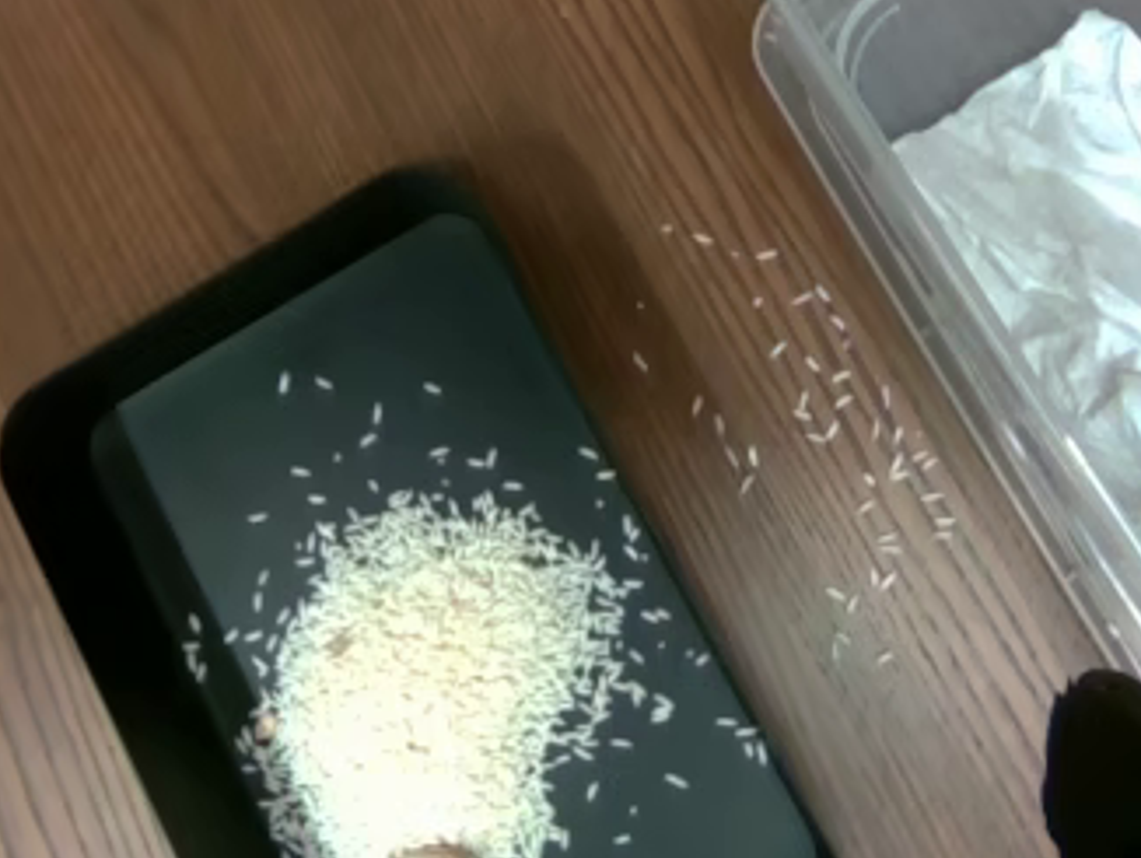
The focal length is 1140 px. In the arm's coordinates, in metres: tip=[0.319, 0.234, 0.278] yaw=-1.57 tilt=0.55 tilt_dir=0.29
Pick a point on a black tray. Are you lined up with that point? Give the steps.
Black tray: pixel (162, 436)
Where the gripper would land: (659, 478)
Offset right in the image ≈ -0.177 m
Offset up in the image ≈ 0.011 m
Image right, in the arm's axes = (cos(yaw), sin(yaw)) = (cos(-1.57), sin(-1.57)) = (0.001, -1.000)
Image up, in the arm's axes = (-sin(yaw), cos(yaw)) = (1.000, 0.001)
Move = offset right · image right + offset up · image up = -0.177 · (0.001, -1.000) + 0.011 · (1.000, 0.001) = (0.011, 0.177) m
Target = tip + move = (0.319, 0.234) + (0.011, 0.177) = (0.330, 0.411) m
Length of the move = √(0.011² + 0.177²) = 0.177 m
Lined up (within 0.02 m)? 0.177 ≥ 0.02, so no
